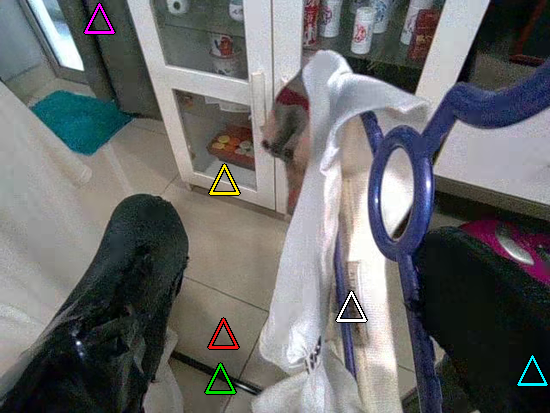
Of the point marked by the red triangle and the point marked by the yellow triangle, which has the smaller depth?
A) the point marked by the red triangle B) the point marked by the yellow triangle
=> A
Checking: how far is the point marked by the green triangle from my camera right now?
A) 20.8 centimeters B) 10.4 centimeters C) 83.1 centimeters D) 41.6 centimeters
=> C
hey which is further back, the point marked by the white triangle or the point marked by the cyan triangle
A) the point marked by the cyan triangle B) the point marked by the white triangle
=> B
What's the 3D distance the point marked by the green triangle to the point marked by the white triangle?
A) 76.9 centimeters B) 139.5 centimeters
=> A
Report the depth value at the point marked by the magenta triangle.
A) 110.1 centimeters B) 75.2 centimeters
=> A
